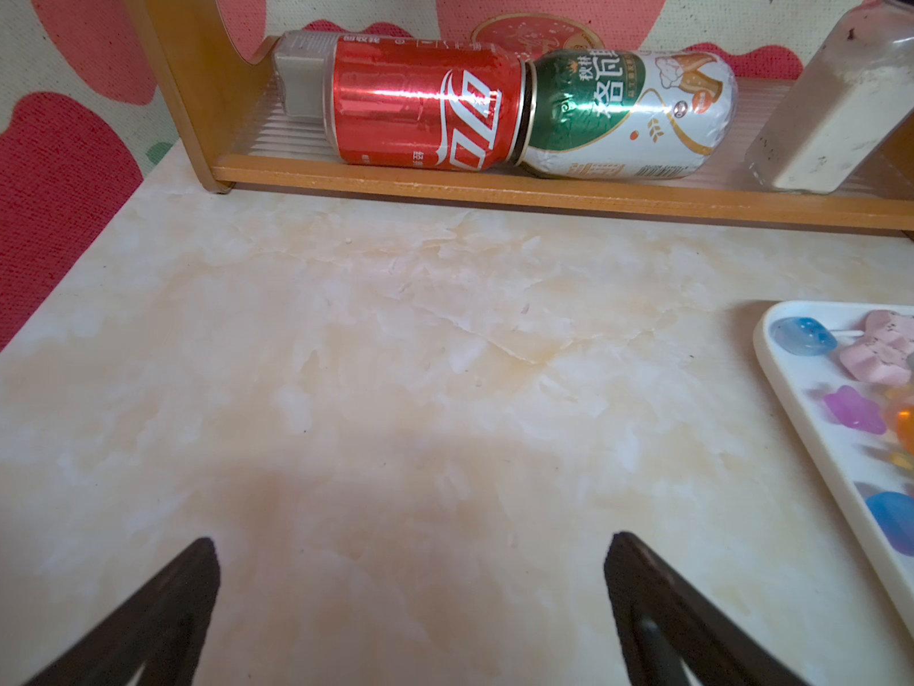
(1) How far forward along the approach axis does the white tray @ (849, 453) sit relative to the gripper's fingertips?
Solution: About 65 mm.
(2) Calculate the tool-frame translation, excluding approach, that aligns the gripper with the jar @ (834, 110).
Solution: The in-plane displacement from the gripper axis to the jar @ (834, 110) amounts to 236 mm to the right and 96 mm up.
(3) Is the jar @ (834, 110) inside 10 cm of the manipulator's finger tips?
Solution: No.
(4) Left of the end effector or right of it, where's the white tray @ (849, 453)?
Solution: Right, that's it.
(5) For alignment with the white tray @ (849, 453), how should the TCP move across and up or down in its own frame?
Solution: You'd move 194 mm to the right and 30 mm down.
